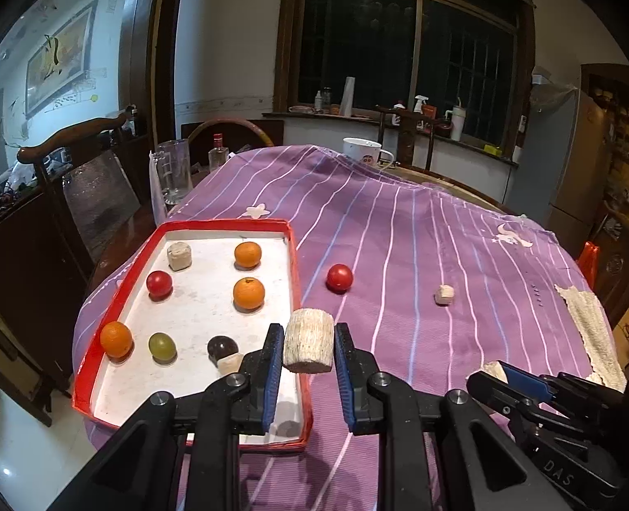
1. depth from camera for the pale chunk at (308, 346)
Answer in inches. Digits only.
4.0
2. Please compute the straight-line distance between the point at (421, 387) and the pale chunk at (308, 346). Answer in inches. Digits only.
6.3
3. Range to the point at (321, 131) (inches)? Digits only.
62.2
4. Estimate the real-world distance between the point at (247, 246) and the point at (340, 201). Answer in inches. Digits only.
10.0
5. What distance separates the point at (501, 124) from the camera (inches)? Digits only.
55.1
